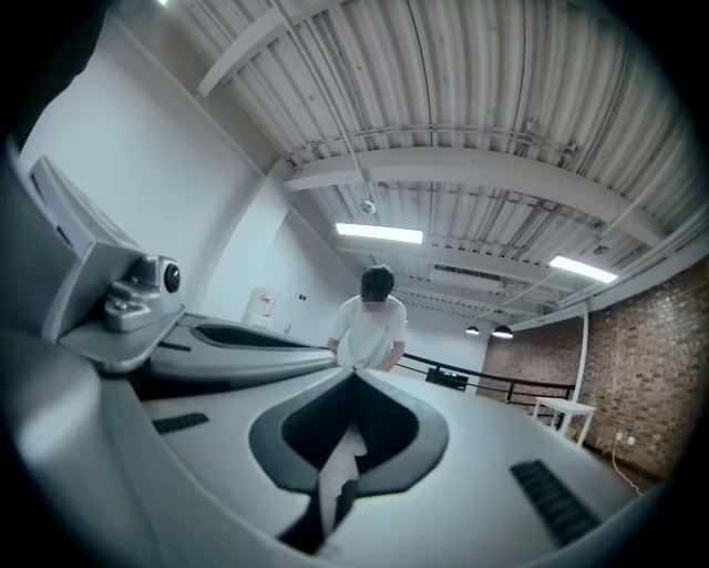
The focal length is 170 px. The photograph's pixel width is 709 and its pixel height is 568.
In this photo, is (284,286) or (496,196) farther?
(284,286)

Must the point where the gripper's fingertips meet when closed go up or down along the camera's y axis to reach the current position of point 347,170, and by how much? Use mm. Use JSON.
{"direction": "up", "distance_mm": 1257}

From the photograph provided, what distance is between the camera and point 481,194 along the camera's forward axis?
5.213 feet

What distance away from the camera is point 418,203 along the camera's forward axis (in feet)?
7.105

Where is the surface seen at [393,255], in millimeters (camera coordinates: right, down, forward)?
(819, -526, 3308)

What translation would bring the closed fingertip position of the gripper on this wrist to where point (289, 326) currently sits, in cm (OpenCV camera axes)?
(-127.1, 85.0, 304.4)

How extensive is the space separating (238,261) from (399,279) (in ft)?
13.985

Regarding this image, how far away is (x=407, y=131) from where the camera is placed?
125.3 centimetres

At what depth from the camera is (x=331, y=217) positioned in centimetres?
326.8

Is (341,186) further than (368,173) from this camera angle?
Yes

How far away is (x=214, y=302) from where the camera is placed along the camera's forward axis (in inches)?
62.79

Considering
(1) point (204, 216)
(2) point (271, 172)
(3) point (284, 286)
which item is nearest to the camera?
(1) point (204, 216)

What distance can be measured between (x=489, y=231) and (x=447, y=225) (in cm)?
66.6

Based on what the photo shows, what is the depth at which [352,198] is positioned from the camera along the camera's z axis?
252.4 cm

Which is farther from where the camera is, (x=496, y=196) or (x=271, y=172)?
(x=271, y=172)

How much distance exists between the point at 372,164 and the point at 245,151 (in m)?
1.646

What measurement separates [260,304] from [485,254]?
3894 mm

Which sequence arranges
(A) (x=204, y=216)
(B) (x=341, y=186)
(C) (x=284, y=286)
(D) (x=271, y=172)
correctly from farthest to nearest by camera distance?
(C) (x=284, y=286), (B) (x=341, y=186), (D) (x=271, y=172), (A) (x=204, y=216)

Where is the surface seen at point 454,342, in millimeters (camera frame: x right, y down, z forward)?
(3473, 2083, 5019)

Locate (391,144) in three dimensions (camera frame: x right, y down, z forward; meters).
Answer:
(0.410, -1.474, 1.475)

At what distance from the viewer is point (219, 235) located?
169.5cm

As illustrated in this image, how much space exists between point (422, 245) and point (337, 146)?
227.7cm

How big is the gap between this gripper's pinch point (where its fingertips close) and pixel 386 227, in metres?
2.081

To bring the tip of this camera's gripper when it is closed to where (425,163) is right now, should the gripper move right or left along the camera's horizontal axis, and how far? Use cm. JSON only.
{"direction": "right", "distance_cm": 67.1}

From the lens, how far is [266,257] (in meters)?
2.439

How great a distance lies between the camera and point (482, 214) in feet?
6.069

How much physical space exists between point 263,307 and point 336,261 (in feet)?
7.425
